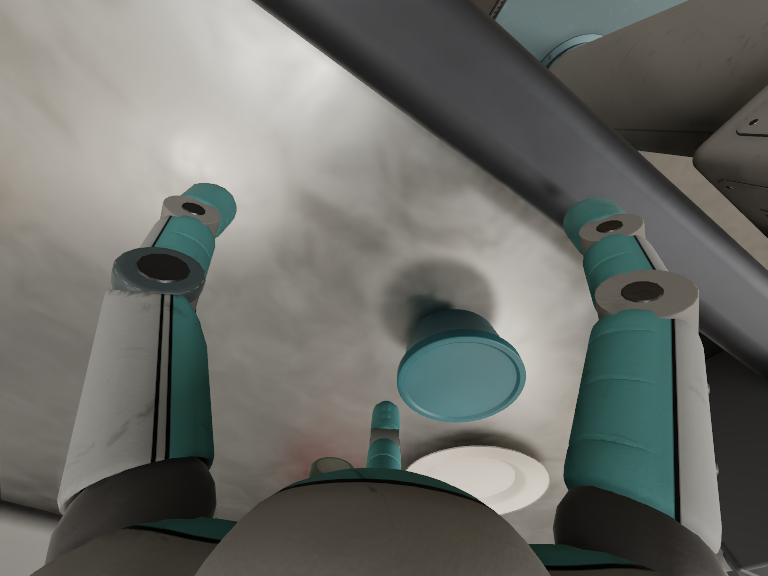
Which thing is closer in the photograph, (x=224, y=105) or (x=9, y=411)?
(x=224, y=105)

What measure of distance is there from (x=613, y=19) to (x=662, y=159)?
2.035 feet

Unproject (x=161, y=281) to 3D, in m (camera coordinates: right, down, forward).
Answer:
(-0.063, -0.002, 0.078)

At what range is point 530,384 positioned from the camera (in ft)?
0.966

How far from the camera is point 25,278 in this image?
25.6 cm

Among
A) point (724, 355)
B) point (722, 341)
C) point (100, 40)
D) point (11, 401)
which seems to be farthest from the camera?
point (11, 401)

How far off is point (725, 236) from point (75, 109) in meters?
0.412

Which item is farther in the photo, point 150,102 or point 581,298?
point 581,298

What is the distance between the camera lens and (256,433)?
1.213 ft

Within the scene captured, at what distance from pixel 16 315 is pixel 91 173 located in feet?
0.688

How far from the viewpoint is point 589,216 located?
11.7cm

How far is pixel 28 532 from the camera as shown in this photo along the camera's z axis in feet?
1.640

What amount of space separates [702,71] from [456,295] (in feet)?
1.068

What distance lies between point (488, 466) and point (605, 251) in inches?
14.98

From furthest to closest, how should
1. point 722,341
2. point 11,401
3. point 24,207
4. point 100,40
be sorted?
1. point 11,401
2. point 24,207
3. point 722,341
4. point 100,40

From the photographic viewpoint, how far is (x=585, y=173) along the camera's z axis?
0.141 meters

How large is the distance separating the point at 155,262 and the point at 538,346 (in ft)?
0.959

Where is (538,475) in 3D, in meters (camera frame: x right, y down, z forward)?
(0.202, 0.246, 0.361)

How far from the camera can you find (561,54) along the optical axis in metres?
0.556

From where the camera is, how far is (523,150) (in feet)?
0.451

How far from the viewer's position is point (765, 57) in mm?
220

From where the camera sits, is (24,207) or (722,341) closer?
(722,341)

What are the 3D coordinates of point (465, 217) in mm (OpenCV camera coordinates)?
(61, -53, 206)
